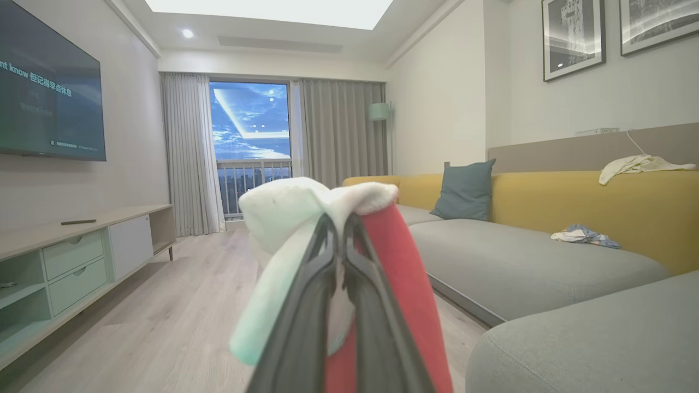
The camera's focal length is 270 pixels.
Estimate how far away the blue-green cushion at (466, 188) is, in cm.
200.3
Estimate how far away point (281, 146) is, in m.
3.69
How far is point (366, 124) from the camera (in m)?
3.84
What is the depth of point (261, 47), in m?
3.29
